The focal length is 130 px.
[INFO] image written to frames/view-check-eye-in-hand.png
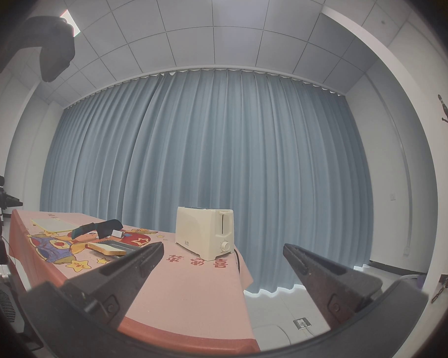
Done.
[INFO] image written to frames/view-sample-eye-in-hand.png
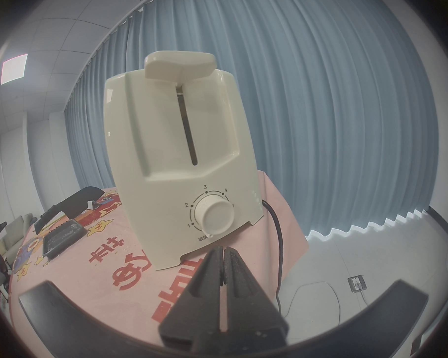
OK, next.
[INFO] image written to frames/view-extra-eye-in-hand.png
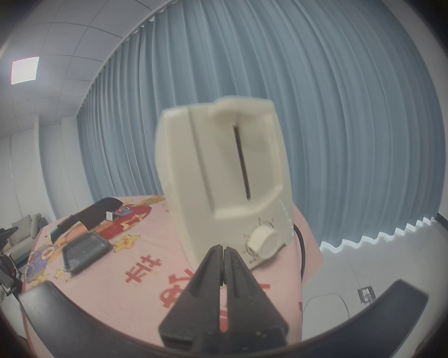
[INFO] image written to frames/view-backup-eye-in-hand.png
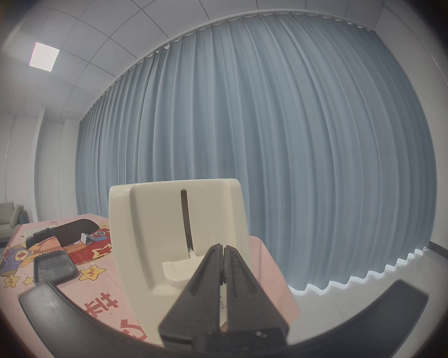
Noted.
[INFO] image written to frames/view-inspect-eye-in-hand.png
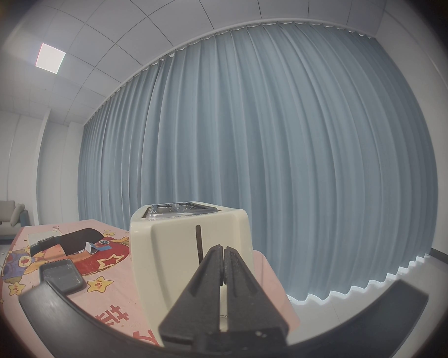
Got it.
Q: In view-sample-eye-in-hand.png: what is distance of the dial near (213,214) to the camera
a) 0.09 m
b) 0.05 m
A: a
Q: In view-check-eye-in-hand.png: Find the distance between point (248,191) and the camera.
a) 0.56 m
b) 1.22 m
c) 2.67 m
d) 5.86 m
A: b
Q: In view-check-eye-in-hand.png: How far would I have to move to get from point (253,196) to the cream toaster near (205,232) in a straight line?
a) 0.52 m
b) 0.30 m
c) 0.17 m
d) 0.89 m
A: d
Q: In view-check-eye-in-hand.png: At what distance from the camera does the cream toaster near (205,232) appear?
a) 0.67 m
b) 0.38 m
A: b
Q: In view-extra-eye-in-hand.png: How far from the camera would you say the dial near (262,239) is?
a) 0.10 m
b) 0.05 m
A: a
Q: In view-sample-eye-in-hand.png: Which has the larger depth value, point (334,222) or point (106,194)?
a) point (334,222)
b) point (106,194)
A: a
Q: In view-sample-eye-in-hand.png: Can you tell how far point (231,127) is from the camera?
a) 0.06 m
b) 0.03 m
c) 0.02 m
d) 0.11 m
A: d
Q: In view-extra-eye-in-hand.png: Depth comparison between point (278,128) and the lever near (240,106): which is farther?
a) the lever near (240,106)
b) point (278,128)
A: b
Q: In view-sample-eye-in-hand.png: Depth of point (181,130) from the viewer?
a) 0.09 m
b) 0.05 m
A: a
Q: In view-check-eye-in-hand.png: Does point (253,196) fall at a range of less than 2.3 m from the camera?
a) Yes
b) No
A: a
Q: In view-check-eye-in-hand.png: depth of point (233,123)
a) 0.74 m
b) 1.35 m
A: b
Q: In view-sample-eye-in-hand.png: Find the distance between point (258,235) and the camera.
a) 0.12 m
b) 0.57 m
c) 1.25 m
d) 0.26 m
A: a
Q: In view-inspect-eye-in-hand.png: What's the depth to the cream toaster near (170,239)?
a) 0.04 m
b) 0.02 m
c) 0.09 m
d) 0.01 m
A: c
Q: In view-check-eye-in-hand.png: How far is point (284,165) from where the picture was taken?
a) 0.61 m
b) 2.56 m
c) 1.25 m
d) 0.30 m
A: c
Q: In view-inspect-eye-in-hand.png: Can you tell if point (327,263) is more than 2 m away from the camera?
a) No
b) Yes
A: a
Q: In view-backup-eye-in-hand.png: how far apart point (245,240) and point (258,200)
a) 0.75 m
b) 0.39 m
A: a
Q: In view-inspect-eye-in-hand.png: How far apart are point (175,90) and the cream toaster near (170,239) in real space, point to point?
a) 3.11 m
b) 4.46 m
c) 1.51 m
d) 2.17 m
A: c
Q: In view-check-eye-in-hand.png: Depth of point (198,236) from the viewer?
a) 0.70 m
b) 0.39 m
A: b
